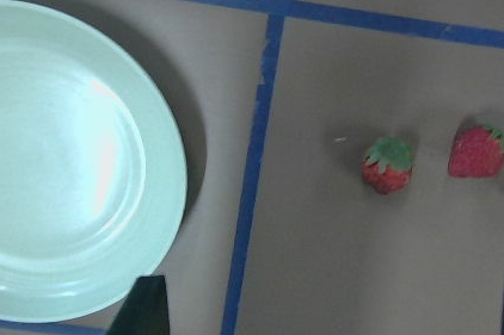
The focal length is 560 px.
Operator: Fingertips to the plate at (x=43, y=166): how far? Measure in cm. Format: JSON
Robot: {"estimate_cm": 24.5}
